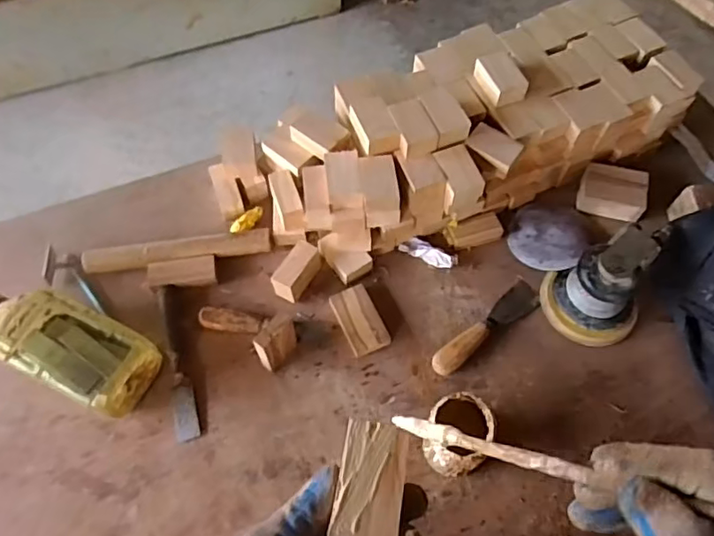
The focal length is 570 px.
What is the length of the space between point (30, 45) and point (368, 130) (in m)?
1.51

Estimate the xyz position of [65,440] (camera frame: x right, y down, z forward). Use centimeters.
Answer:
(-32.0, 19.0, 63.8)

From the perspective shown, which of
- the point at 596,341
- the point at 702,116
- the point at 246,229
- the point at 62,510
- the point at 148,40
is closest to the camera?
the point at 62,510

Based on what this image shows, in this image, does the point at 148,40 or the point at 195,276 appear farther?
the point at 148,40

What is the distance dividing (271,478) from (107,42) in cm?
164.4

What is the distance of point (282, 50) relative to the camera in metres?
1.88

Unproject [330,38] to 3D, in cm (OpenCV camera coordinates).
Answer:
(-8.9, -76.5, 191.5)

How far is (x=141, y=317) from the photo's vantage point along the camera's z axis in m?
0.70

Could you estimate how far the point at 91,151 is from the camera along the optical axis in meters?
1.71

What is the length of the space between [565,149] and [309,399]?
449mm

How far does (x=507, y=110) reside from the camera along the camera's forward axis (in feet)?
2.34

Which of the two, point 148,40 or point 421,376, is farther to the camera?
point 148,40

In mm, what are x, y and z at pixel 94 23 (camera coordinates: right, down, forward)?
(-789, -736, 1746)

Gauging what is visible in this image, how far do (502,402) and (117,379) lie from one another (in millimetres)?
420

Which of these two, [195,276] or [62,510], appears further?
[195,276]

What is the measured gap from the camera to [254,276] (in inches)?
28.52

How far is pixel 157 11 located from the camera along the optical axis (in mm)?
1773

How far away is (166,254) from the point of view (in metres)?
0.71

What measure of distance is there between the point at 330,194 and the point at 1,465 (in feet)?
1.51

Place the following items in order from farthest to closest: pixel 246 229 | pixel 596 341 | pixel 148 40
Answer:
1. pixel 148 40
2. pixel 246 229
3. pixel 596 341

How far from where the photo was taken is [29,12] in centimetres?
164.6

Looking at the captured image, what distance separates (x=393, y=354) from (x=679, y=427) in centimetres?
32.8

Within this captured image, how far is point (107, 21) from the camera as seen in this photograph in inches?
69.12
